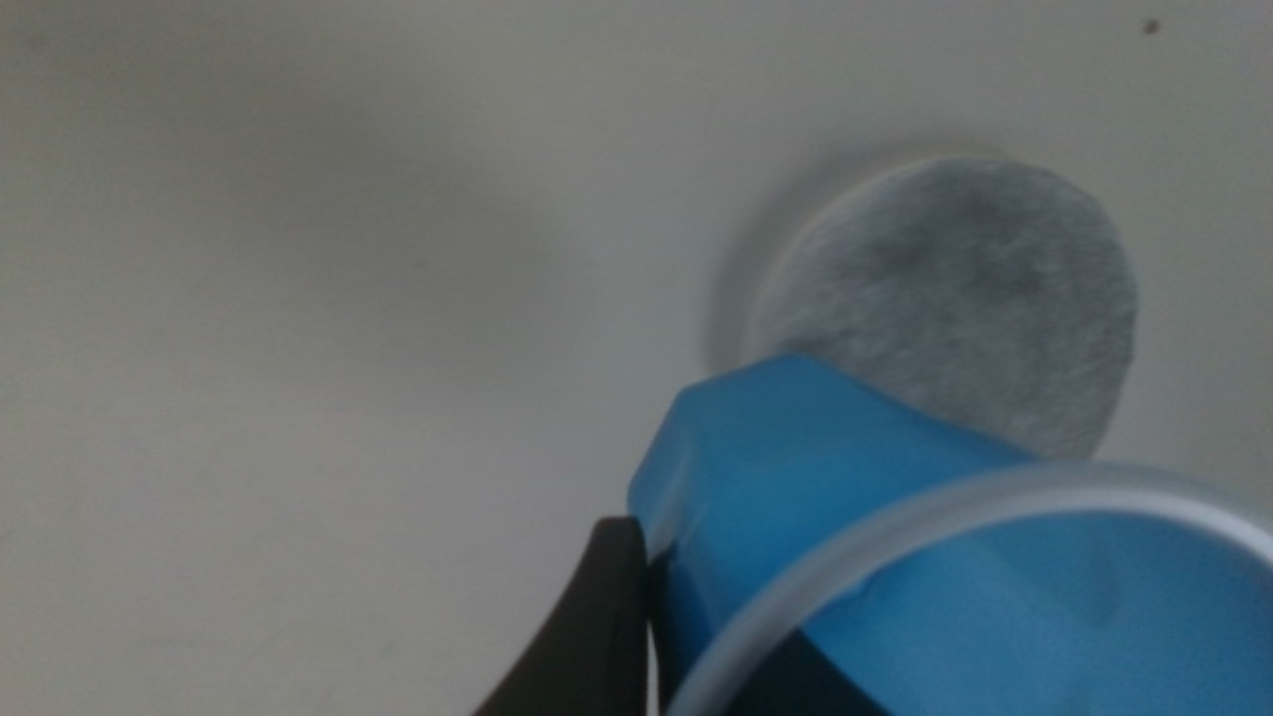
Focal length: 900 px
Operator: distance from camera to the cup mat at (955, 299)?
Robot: ~20.8 centimeters
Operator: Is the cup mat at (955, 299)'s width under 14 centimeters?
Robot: yes
